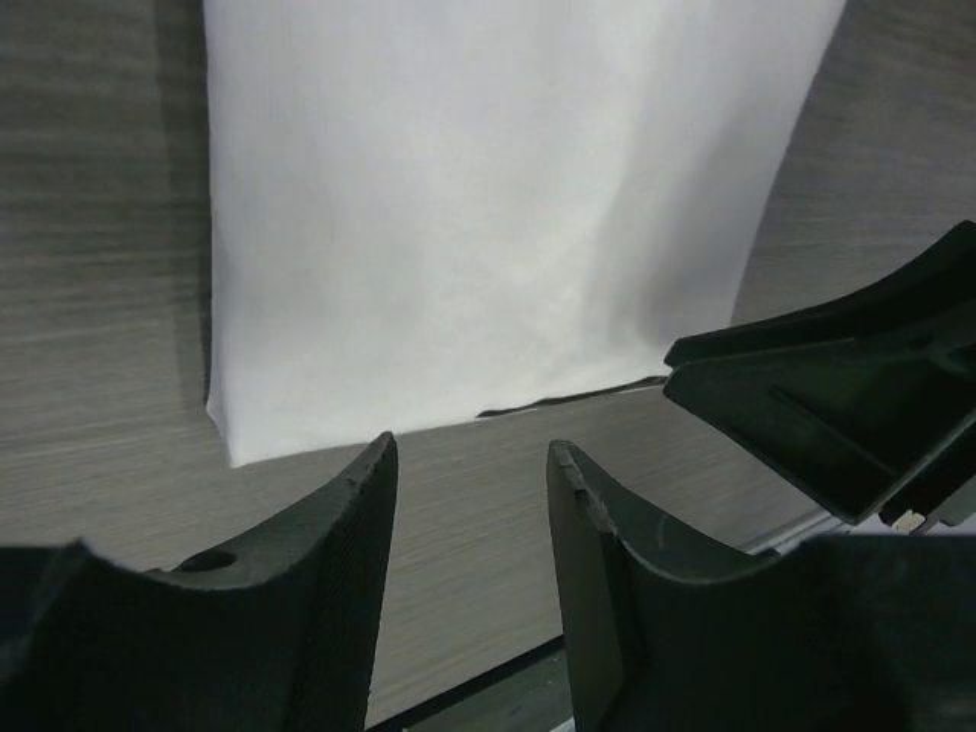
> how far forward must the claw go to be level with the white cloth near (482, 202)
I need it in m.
Roughly 0.096 meters ahead of the tips.
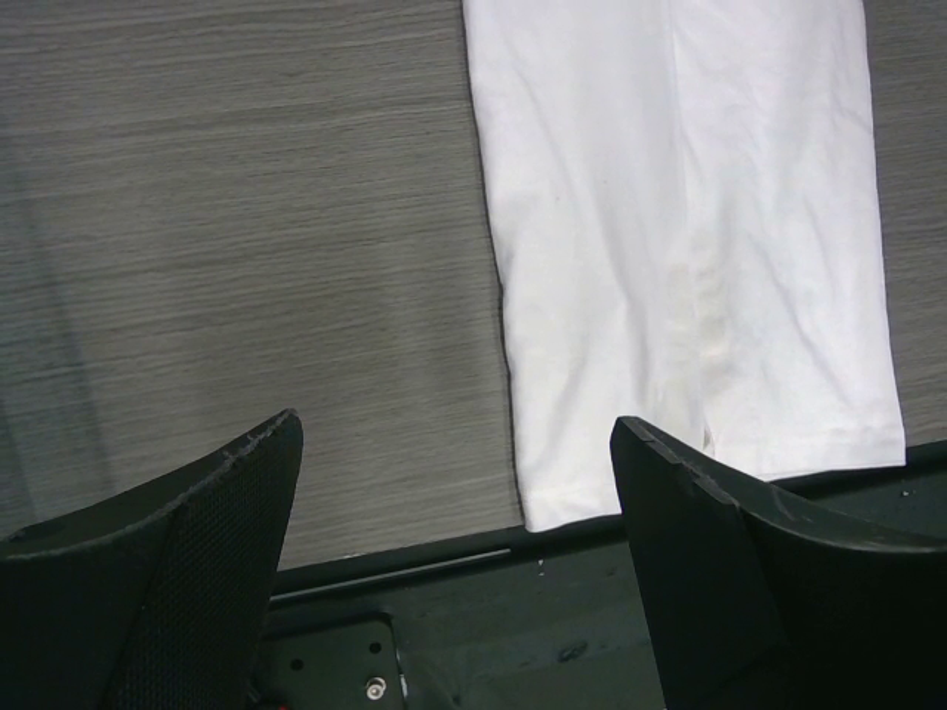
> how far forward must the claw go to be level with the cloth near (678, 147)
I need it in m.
Roughly 0.204 meters ahead of the tips.
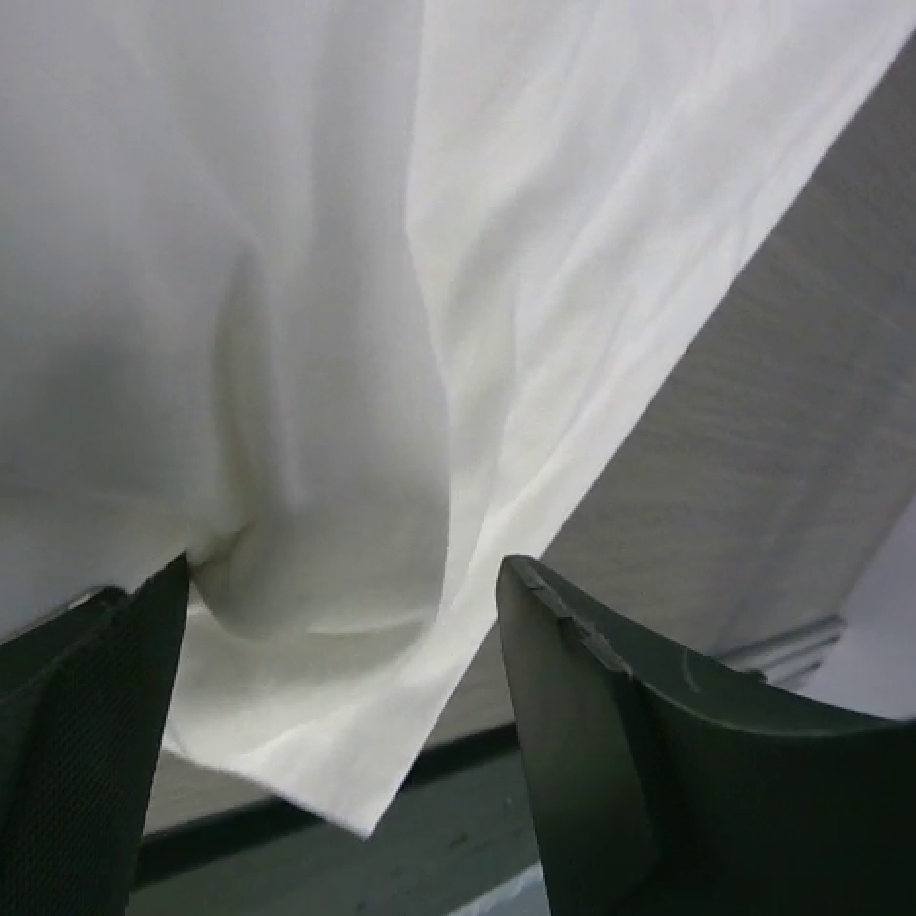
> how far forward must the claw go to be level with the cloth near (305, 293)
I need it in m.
Roughly 0.025 meters ahead of the tips.
